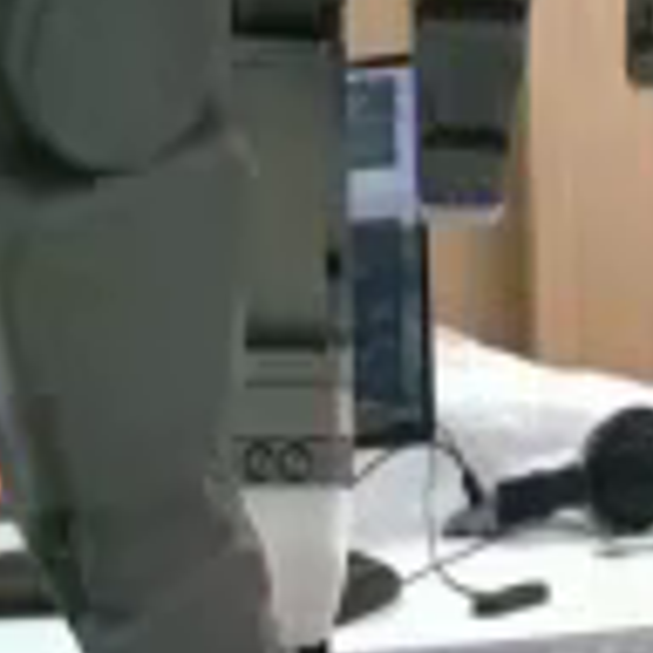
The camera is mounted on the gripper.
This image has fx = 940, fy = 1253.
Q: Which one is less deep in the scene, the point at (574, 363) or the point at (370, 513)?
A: the point at (370, 513)
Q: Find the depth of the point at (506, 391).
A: 1029 mm
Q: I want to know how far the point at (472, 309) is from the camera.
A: 2680 mm
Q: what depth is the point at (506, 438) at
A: 1033 mm
